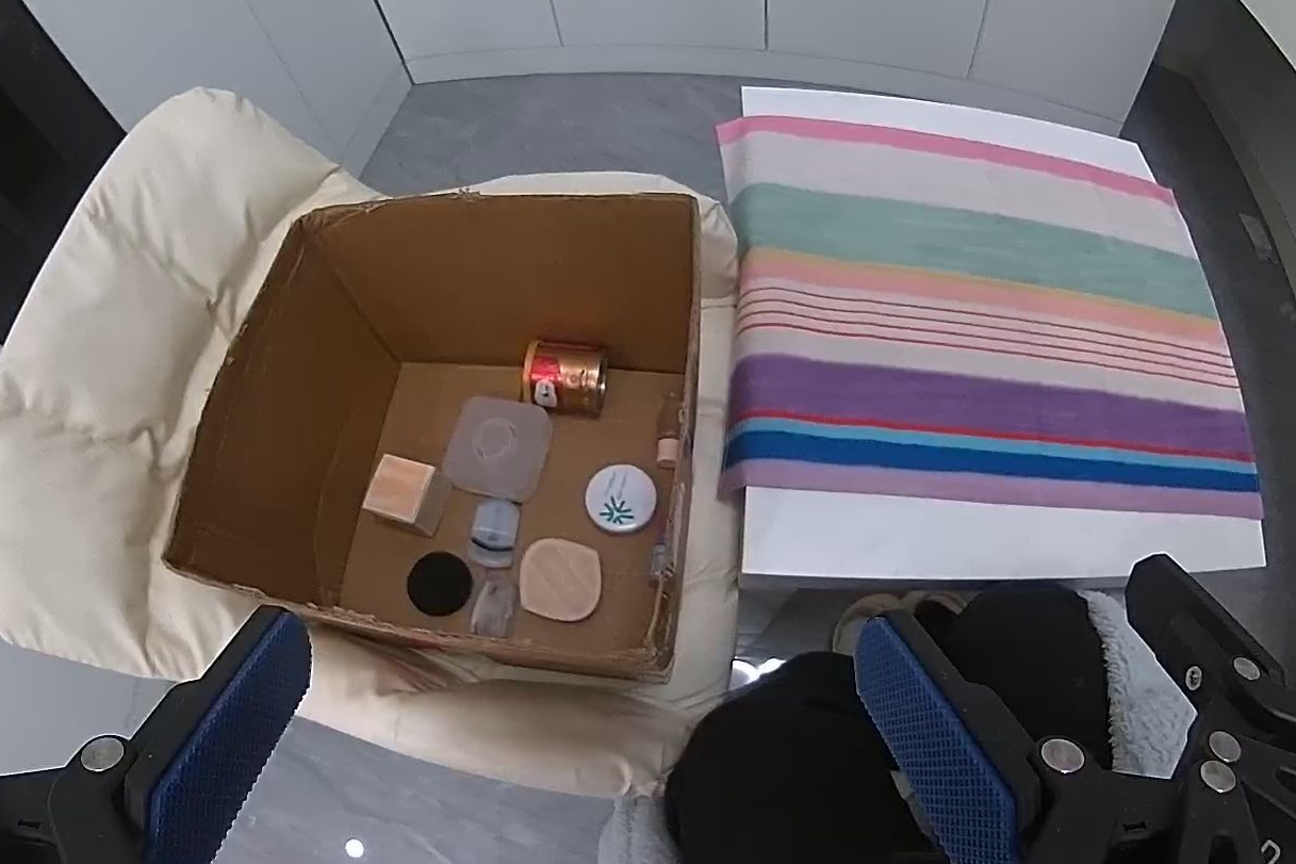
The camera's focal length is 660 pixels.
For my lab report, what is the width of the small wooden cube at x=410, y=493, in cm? approx. 6.5 centimeters
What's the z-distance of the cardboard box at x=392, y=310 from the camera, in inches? approx. 21.4 inches
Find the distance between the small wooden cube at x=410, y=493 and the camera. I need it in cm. approx. 51.1 centimeters
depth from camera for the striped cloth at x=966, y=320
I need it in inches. approx. 19.8 inches
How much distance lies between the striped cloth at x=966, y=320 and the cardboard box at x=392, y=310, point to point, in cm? approx. 50.6 centimeters
